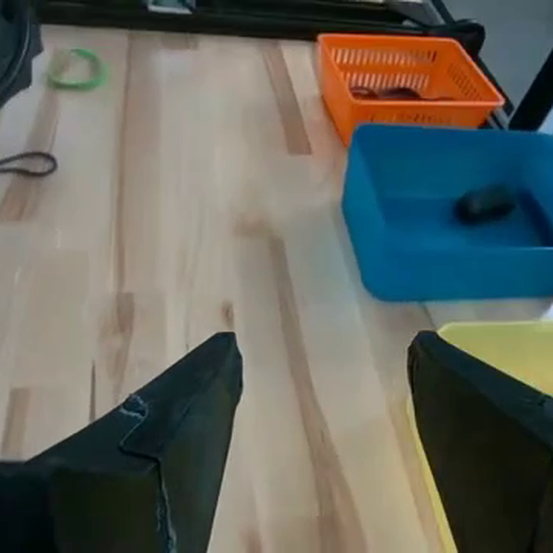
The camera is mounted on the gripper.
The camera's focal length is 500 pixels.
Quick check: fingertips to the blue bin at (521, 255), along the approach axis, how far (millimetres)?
211 mm

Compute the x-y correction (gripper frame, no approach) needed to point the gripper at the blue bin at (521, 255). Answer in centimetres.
Right: 14.3 cm, down: 4.9 cm

